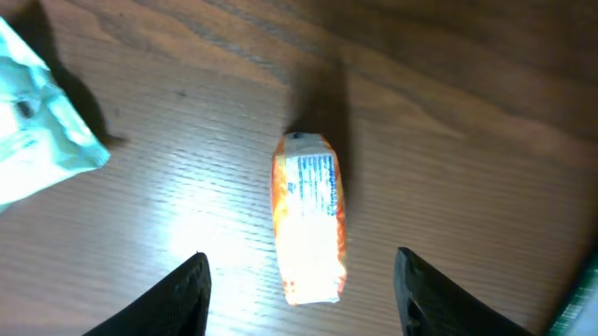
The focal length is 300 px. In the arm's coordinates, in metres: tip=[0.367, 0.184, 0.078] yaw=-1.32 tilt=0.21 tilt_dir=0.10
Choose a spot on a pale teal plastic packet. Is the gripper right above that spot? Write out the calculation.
Pale teal plastic packet: pixel (52, 149)
Where the gripper would land: (294, 236)
Offset right in the picture ≈ -0.118 m
Offset up in the picture ≈ 0.030 m
Picture right, in the arm's axes = (cos(yaw), sin(yaw)) = (cos(-1.32), sin(-1.32)) = (0.248, -0.969)
Picture up, in the arm's axes = (-sin(yaw), cos(yaw)) = (0.969, 0.248)
Move = offset right × picture right + offset up × picture up = -0.118 × (0.248, -0.969) + 0.030 × (0.969, 0.248) = (0.000, 0.122) m
Goal = tip + move = (0.367, 0.184) + (0.000, 0.122) = (0.367, 0.306) m
Length of the move = √(0.000² + 0.122²) = 0.122 m
Lined up (within 0.02 m)? 0.122 ≥ 0.02, so no
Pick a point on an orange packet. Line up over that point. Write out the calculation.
Orange packet: pixel (306, 187)
Where the gripper would land: (294, 236)
Offset right in the picture ≈ 0.005 m
Offset up in the picture ≈ 0.020 m
Picture right, in the arm's axes = (cos(yaw), sin(yaw)) = (cos(-1.32), sin(-1.32)) = (0.248, -0.969)
Picture up, in the arm's axes = (-sin(yaw), cos(yaw)) = (0.969, 0.248)
Move = offset right × picture right + offset up × picture up = 0.005 × (0.248, -0.969) + 0.020 × (0.969, 0.248) = (0.021, 0.000) m
Goal = tip + move = (0.367, 0.184) + (0.021, 0.000) = (0.388, 0.184) m
Length of the move = √(0.021² + 0.000²) = 0.021 m
Lined up before the move (within 0.02 m)? 0.021 ≥ 0.02, so no
